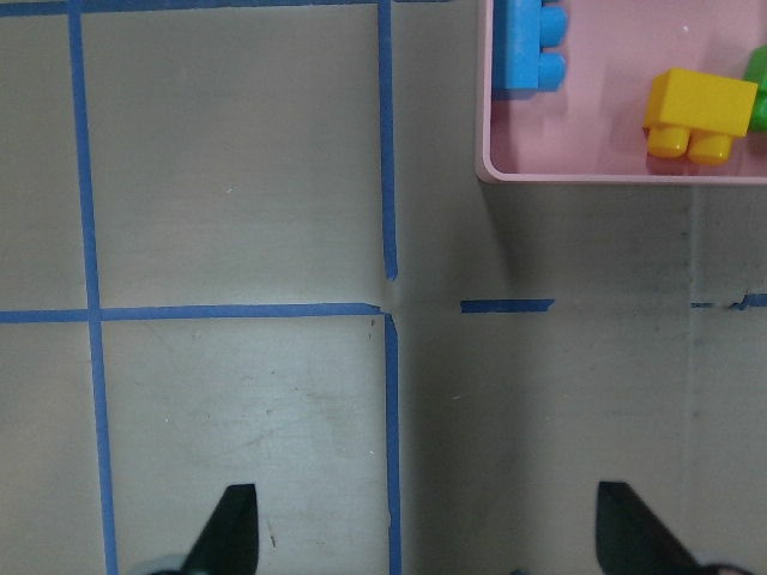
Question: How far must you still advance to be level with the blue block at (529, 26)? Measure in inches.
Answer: 10.3 in

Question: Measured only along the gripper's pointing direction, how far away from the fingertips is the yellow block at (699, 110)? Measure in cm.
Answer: 25.6 cm

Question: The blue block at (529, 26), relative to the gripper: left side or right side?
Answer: right

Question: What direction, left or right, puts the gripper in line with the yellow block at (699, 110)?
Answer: right

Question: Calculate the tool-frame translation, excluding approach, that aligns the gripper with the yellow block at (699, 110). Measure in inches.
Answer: right by 8.2 in, up by 6.2 in

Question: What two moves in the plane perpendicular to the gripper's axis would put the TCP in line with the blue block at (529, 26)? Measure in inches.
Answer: right by 3.4 in, up by 8.5 in

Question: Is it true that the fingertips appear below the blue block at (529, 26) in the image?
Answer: yes

